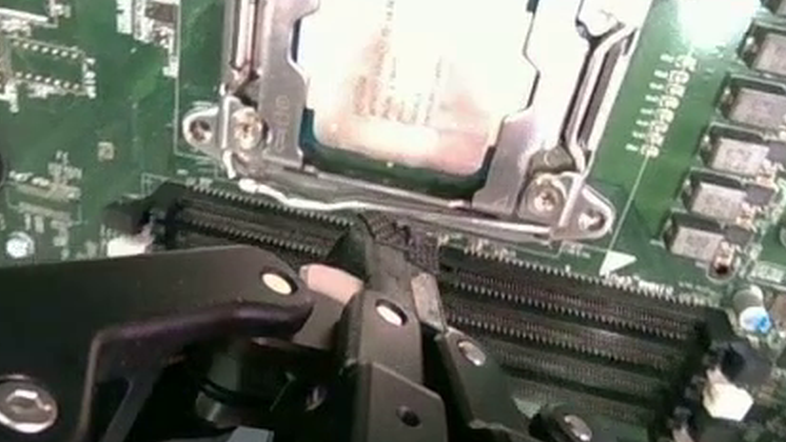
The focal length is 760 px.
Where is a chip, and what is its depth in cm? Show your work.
Location: (413, 88)
Opposite edges: (301, 38), (534, 79)
Size in pixels = sqrt((534 - 301)^2 + (79 - 38)^2) = 237 px
Physical size: about 4.9 cm
Depth = focal length * physical size / size in pixels = 760 * 4.9 / 237 = 15.7 cm
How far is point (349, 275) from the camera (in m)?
0.134
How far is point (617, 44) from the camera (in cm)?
14.8
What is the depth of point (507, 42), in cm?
15.0
